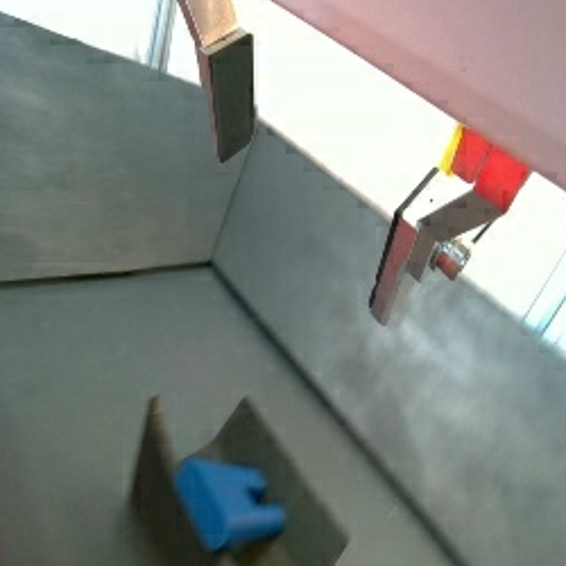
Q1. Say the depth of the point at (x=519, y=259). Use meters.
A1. I'd estimate 0.476 m.

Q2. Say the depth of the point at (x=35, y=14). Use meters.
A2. I'd estimate 0.768 m.

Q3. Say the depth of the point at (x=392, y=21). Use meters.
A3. I'd estimate 0.074 m.

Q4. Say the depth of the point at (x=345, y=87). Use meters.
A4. I'd estimate 0.594 m.

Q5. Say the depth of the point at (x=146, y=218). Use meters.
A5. I'd estimate 0.443 m.

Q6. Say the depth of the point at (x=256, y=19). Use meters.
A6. I'd estimate 0.690 m.

